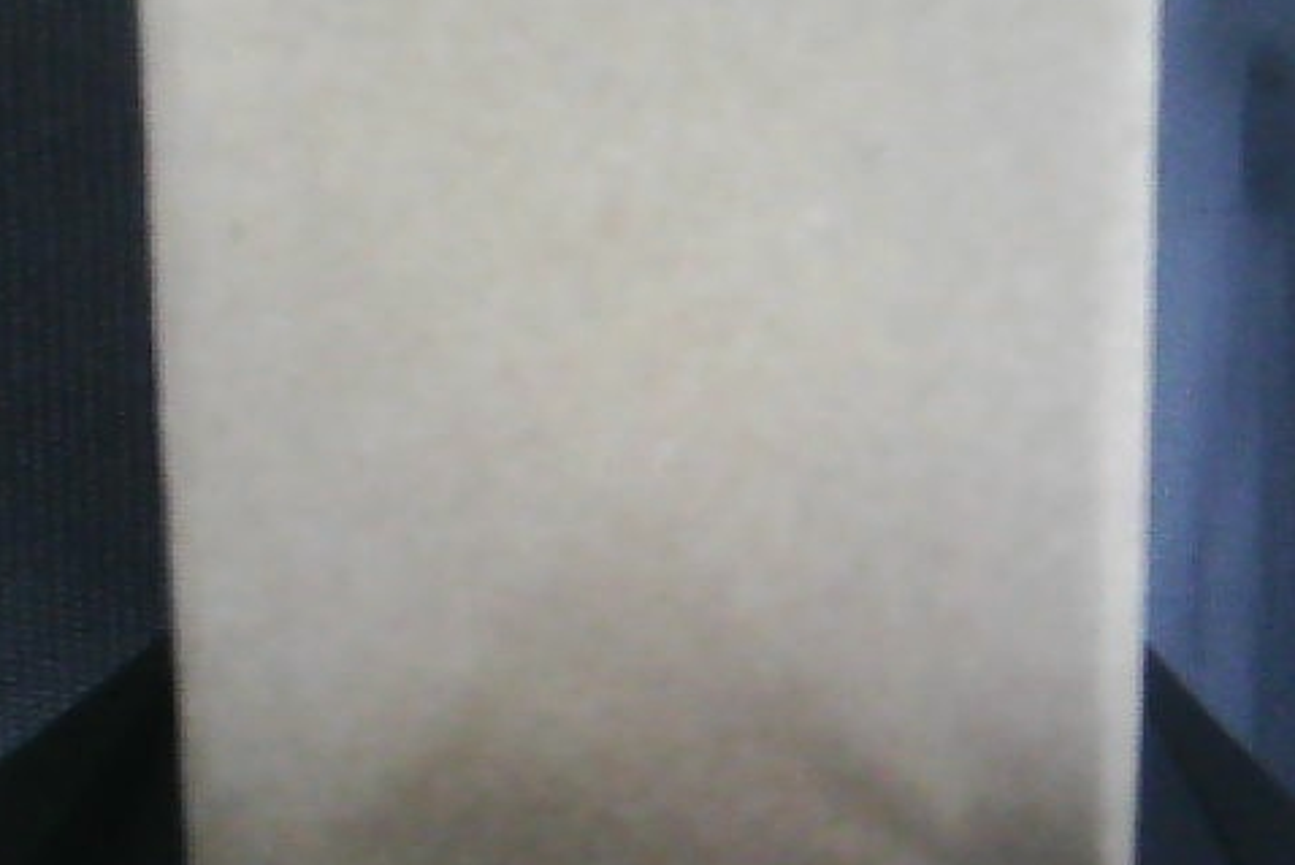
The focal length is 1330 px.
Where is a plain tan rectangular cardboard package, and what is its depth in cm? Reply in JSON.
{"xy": [651, 96], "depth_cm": 7.3}
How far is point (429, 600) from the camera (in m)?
0.074
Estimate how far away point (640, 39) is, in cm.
7.3
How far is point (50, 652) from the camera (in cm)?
14.7
